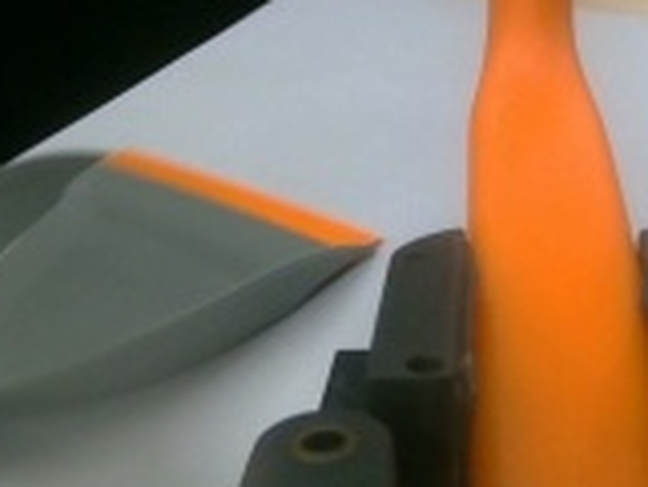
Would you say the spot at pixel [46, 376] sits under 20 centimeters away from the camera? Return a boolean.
false
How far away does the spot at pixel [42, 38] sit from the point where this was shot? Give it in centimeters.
83.0
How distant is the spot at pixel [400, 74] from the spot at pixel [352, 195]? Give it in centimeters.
9.9
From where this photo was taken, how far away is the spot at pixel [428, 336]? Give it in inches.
3.2
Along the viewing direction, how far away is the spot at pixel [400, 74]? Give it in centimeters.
42.4
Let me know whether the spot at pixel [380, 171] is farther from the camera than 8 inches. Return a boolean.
true
